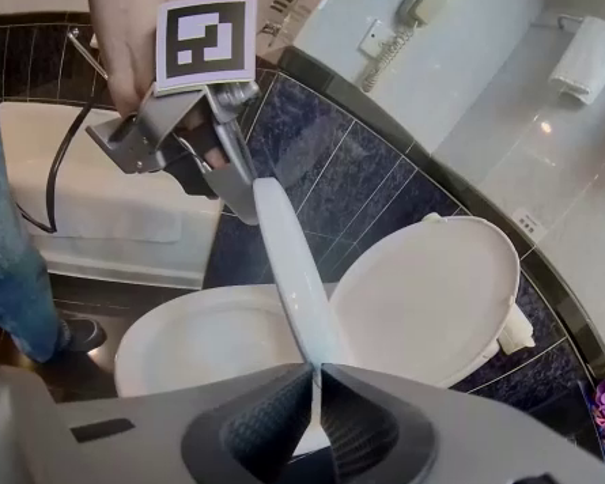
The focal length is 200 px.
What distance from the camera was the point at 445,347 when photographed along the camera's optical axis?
31.7cm

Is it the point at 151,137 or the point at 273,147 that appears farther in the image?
the point at 273,147

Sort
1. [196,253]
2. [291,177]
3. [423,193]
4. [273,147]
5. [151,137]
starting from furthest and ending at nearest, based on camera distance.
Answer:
[196,253]
[423,193]
[291,177]
[273,147]
[151,137]

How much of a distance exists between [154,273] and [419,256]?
0.912 m

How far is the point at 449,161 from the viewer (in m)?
0.579

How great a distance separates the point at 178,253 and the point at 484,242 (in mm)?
902

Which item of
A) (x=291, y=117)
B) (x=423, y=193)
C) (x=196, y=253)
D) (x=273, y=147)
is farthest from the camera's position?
(x=196, y=253)

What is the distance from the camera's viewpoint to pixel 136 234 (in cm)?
59.6

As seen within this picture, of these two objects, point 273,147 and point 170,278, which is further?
point 170,278

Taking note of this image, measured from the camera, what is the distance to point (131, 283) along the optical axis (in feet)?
2.332

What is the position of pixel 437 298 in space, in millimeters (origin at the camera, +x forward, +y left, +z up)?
(368, -281, -115)

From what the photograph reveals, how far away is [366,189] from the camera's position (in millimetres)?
697

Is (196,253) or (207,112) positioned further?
(196,253)

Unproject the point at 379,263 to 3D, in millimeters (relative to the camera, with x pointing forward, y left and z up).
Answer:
(489, -193, -51)

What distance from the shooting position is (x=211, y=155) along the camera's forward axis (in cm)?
15.9

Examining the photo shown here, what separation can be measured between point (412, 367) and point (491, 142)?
0.683m

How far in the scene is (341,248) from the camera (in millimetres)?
905

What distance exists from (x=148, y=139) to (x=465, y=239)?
51.6cm

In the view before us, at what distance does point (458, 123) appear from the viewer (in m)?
0.554

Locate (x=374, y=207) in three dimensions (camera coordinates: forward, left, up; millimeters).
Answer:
(772, -279, 138)

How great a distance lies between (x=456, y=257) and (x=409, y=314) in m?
0.159

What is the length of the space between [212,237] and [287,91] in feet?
1.645

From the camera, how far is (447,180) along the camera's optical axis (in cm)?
57.7
